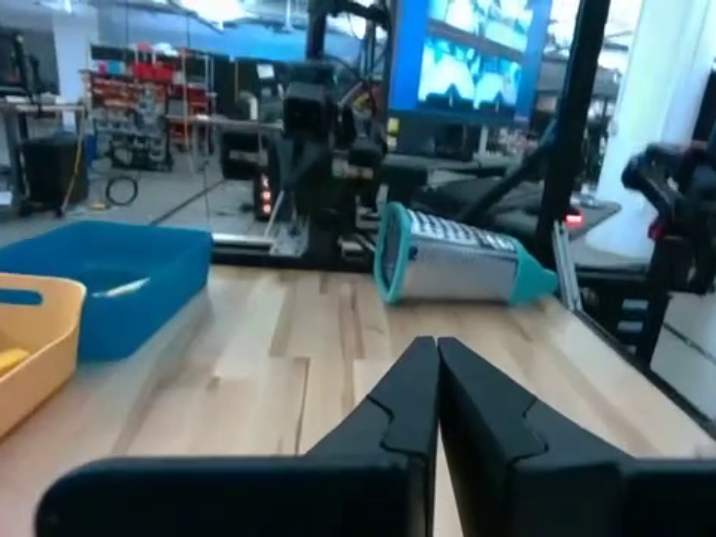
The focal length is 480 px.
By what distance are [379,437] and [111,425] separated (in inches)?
12.66

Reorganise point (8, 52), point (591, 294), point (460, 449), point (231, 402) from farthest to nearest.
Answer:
point (8, 52)
point (591, 294)
point (231, 402)
point (460, 449)

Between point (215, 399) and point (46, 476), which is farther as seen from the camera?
point (215, 399)

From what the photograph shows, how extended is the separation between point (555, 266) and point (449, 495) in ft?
1.495

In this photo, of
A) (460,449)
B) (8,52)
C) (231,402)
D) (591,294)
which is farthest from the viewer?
(8,52)

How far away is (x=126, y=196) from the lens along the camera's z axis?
3.363 metres

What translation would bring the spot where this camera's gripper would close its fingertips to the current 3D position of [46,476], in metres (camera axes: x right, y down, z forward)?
(-0.195, 0.099, 0.177)

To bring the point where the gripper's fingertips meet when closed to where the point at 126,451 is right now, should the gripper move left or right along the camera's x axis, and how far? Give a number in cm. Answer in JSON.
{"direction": "left", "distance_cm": 16.1}

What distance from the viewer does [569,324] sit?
1.641 ft

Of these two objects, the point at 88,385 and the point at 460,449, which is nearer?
the point at 460,449

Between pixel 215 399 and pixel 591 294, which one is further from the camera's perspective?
pixel 591 294

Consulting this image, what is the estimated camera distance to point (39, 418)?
1.081 feet

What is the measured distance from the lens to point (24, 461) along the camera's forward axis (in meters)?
0.295

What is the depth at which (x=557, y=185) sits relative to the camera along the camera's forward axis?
0.672 metres

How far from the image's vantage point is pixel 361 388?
1.238 ft

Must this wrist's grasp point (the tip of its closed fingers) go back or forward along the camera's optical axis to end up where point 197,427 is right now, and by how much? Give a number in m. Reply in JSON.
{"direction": "forward", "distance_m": 0.220}

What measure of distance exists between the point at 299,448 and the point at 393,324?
0.615 feet

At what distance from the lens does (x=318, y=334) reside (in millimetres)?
449

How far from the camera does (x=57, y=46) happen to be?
335.9cm

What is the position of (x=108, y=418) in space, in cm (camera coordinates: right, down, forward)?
(-16.6, 10.0, 33.2)

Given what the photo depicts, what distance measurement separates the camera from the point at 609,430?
0.343 metres

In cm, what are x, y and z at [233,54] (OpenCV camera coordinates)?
(-85.6, -148.6, 342.3)

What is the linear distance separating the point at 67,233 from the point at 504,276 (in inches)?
19.55

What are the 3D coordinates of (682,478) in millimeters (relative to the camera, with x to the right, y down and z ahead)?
(24, 15, 33)

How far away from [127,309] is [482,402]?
0.375m

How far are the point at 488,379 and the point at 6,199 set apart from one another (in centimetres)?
374.3

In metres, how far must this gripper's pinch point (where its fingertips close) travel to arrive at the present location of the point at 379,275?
0.461
